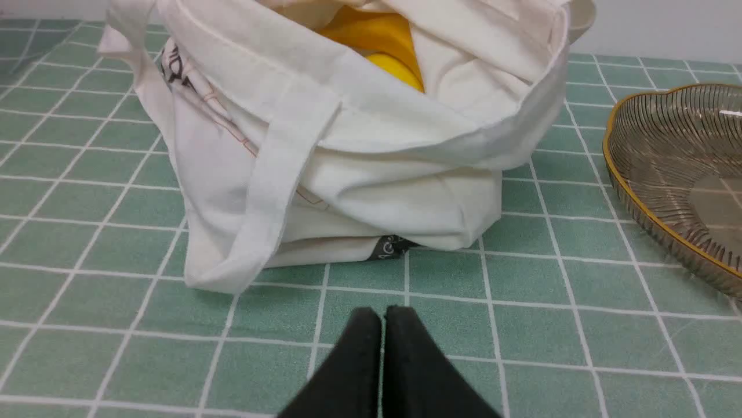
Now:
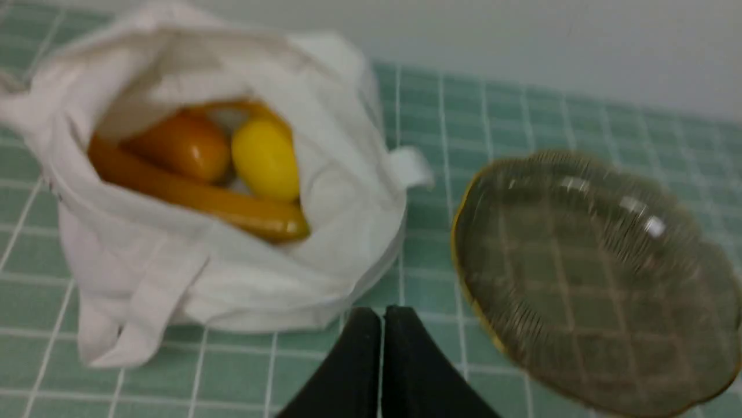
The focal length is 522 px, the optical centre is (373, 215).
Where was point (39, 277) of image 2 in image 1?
[145, 227]
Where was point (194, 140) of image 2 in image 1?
hidden
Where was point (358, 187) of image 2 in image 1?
[494, 77]
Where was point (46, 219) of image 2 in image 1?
[155, 181]
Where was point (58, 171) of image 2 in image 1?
[182, 7]
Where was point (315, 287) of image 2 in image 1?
[469, 125]
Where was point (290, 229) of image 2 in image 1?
hidden
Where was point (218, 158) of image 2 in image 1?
hidden
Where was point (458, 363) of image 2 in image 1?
[645, 306]
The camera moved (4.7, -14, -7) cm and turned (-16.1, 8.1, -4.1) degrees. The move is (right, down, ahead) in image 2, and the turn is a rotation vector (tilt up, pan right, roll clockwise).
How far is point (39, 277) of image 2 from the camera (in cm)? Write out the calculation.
In image 1: (145, 227)
Lens distortion: small
With the camera's turn undone = (145, 227) rotated by (16.1, -8.1, 4.1) degrees = (44, 50)
Parallax in y = 50 − 277 = -227 px
Pixels from centre = 50 − 215 = -165 px
Depth = (focal length × move down − pixels from centre × move ahead) ÷ parallax = (522 × (-14) − (-165) × (-7)) ÷ (-227) = (-7308 − 1155) ÷ (-227) = -8463 ÷ (-227) = 37.3 cm
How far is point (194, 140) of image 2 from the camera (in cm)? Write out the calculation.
In image 1: hidden, so can't triangulate
Estimated depth ≈ 39.1 cm
